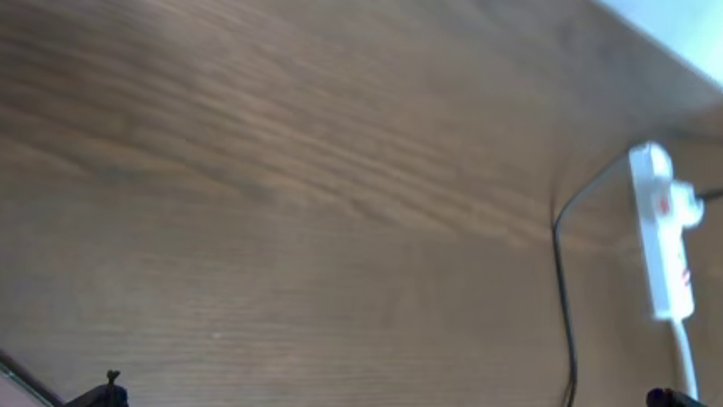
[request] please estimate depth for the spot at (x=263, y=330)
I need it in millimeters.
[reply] 327
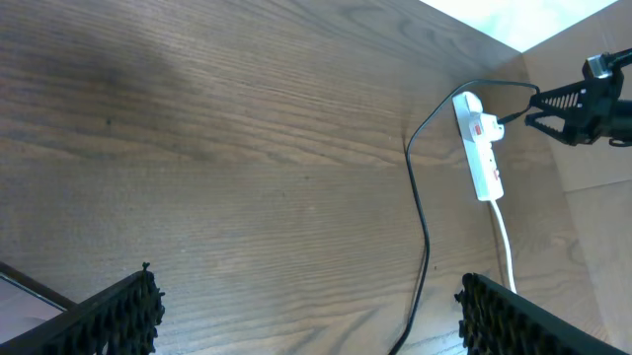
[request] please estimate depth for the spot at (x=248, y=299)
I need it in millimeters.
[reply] 304
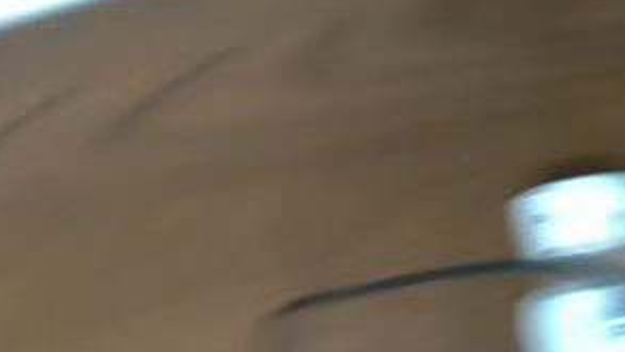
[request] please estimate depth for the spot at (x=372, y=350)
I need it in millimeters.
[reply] 395
